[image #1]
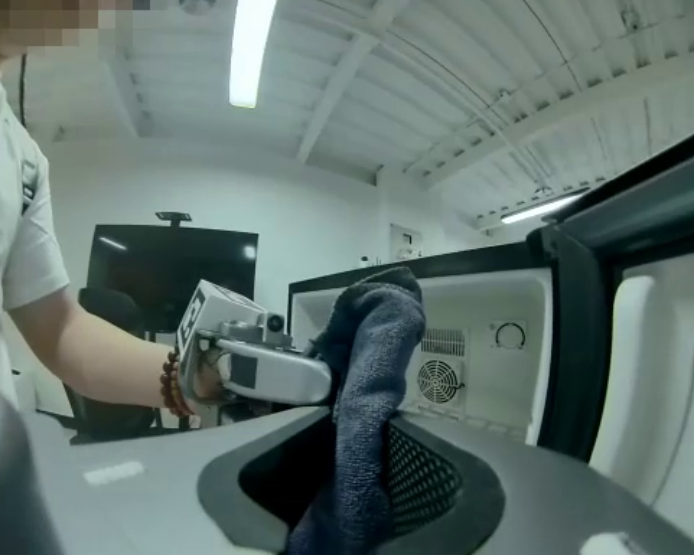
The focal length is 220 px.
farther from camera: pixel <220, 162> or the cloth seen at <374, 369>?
pixel <220, 162>

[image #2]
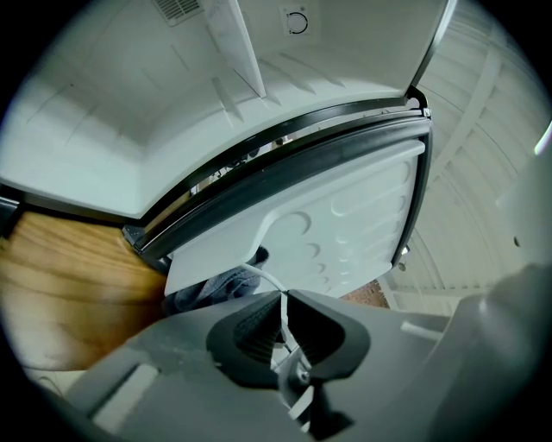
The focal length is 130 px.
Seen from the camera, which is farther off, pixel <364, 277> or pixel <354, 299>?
pixel <354, 299>

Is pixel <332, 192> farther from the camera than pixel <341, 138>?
yes

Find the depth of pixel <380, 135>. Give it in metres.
0.10 meters

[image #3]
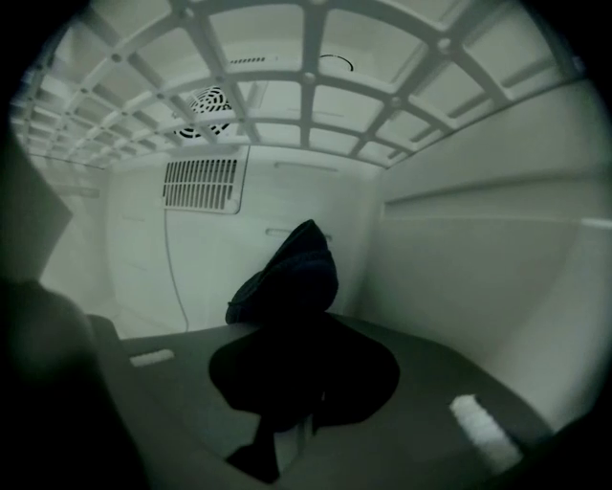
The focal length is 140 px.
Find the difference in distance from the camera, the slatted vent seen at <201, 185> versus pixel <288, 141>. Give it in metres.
0.03 meters

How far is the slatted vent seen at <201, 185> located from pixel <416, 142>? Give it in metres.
0.18 meters

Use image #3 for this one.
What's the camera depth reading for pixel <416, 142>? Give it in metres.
0.06 meters

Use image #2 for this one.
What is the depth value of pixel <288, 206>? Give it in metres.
0.12 meters

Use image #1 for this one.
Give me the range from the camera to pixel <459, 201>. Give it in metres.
3.07 meters

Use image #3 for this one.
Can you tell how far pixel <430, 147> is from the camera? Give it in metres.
0.06 meters

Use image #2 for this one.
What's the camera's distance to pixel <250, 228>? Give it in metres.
0.11 meters

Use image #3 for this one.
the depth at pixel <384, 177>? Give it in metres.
0.10 meters

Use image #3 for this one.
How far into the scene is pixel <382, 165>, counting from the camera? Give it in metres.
0.10 meters

